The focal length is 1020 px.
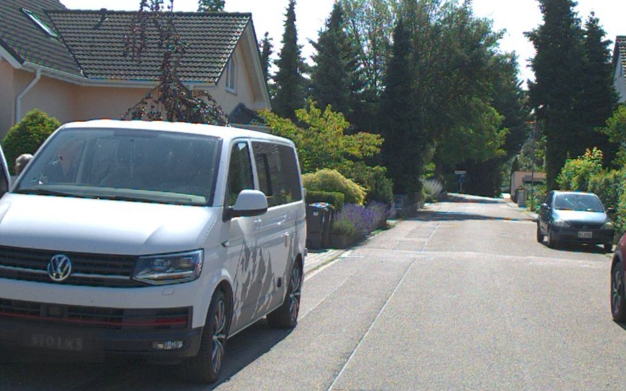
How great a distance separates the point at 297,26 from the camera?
46.9 m

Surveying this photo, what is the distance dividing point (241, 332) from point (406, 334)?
1.57 meters

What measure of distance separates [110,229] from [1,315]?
38.9 inches

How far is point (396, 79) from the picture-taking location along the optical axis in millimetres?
49014

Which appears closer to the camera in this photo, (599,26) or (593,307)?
(593,307)

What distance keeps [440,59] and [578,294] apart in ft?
125

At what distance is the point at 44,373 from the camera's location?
7455 mm

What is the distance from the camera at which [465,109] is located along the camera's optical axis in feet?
178

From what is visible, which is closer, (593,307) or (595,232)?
(593,307)

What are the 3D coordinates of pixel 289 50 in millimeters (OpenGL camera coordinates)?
(-1061, 6289, -46385)

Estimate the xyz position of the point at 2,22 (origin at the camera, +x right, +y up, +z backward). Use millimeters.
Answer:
(-8622, 4590, -28522)

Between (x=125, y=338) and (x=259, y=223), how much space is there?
2.10 meters

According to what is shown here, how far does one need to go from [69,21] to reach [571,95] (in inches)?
1035

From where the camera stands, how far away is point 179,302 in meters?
7.08

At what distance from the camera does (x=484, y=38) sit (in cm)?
5338

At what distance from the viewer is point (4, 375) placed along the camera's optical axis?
725cm

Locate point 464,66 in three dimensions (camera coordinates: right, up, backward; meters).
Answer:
(7.67, 6.25, -51.60)

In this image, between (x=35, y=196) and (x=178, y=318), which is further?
(x=35, y=196)

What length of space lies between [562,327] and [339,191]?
1751cm

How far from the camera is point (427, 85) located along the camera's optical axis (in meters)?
51.4

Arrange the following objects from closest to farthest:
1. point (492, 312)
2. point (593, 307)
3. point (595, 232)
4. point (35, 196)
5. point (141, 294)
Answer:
point (141, 294), point (35, 196), point (492, 312), point (593, 307), point (595, 232)

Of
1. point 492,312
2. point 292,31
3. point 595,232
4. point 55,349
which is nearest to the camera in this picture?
point 55,349

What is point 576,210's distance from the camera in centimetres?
2626
